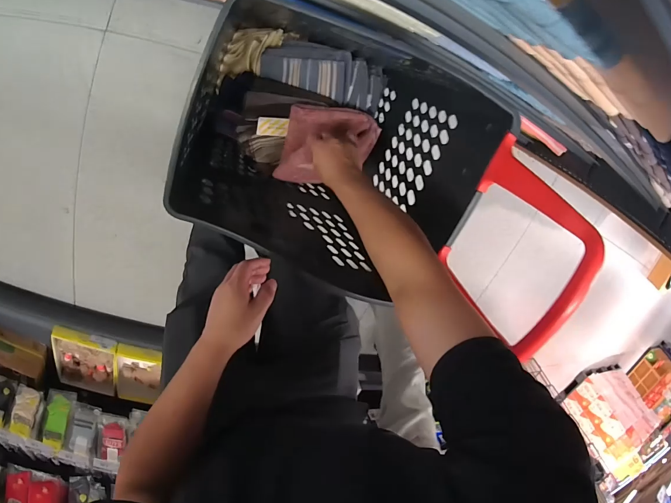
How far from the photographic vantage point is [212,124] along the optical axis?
80.5cm

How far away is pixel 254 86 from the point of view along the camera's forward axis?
702 millimetres

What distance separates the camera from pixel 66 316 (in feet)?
4.56

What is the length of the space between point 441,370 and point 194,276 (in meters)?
0.52

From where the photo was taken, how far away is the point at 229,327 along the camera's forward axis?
41.2cm

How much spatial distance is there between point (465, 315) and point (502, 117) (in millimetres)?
335

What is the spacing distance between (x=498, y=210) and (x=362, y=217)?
124.1 centimetres

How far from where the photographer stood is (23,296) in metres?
1.24

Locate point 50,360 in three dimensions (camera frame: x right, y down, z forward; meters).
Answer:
(-1.269, 0.527, 1.189)

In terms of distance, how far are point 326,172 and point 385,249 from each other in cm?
20.2

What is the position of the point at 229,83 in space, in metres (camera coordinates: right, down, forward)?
(-0.243, -0.385, 0.737)

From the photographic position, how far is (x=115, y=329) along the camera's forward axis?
61.75 inches

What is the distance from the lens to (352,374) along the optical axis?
609 mm

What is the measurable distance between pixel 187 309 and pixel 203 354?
0.665ft

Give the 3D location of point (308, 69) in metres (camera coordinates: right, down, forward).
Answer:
(-0.054, -0.386, 0.696)

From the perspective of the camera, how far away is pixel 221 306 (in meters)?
0.43

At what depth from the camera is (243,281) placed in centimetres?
44.9

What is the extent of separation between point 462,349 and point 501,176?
0.30 m
